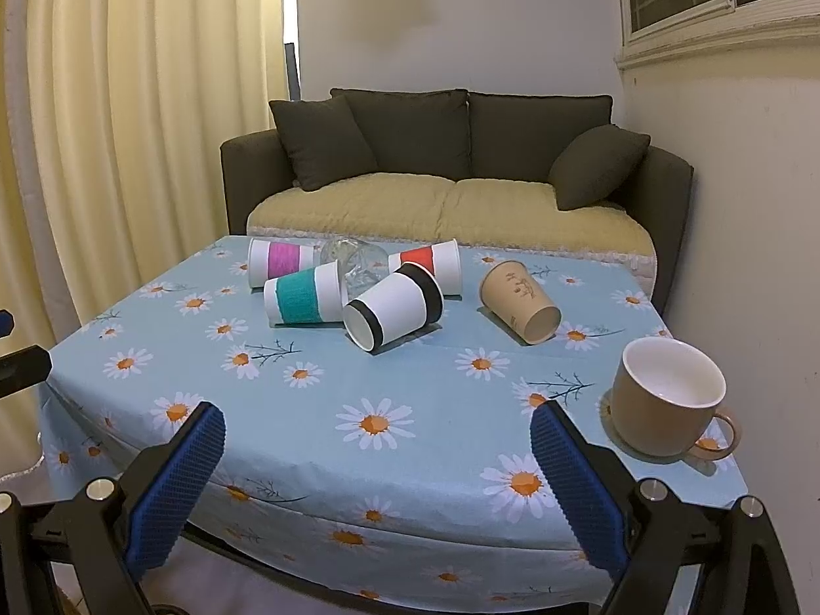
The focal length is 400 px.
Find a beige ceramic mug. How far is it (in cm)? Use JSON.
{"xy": [661, 400], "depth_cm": 22.6}
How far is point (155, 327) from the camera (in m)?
0.477
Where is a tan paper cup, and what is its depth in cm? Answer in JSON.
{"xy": [512, 293], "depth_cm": 42.4}
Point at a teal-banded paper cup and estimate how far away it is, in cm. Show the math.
Pixel: (307, 296)
Endpoints: (297, 272), (312, 323)
Size in pixels = sqrt((312 - 297)**2 + (323 - 272)**2) = 53 px
True size ~ 6.1 cm
Distance = focal length * true size / size in pixels = 400 * 6.1 / 53 = 46.0 cm
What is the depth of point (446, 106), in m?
1.335
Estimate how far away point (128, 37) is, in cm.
80.0
